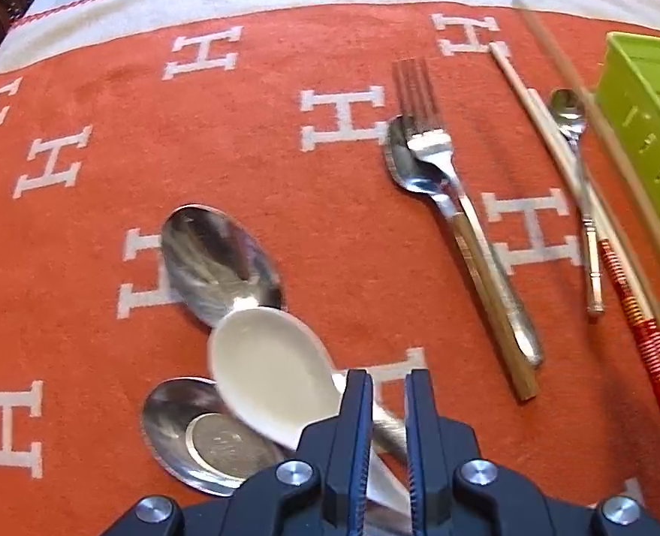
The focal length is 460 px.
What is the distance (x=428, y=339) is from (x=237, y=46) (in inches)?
8.39

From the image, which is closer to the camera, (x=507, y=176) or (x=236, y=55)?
(x=507, y=176)

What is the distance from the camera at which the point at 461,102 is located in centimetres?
24.2

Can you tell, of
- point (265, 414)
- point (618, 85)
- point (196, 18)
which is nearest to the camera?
point (265, 414)

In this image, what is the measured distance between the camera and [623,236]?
0.661ft

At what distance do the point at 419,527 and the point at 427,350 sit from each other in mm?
118

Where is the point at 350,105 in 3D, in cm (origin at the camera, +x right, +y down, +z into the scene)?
(1.0, -8.9, 24.2)

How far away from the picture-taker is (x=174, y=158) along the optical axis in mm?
230

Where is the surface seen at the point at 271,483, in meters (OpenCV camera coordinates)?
(-0.012, 0.040, 0.080)

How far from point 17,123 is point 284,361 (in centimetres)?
25.1

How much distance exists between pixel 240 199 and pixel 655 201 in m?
0.224

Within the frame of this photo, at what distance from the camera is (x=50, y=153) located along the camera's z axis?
0.777 feet

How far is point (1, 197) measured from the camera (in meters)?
0.226

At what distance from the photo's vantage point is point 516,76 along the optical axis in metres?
0.247

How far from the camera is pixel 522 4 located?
0.945 feet

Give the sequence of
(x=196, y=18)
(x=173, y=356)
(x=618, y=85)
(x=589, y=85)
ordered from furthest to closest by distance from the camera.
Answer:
(x=196, y=18), (x=589, y=85), (x=618, y=85), (x=173, y=356)

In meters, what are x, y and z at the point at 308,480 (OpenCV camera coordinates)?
(-0.005, 0.040, 0.080)

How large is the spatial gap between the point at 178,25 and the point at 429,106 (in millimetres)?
186

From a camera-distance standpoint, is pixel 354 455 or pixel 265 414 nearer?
pixel 354 455

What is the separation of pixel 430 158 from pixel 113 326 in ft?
0.557

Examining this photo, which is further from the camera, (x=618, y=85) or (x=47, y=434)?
(x=618, y=85)

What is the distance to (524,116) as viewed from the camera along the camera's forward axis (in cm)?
23.8

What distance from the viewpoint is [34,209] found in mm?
221
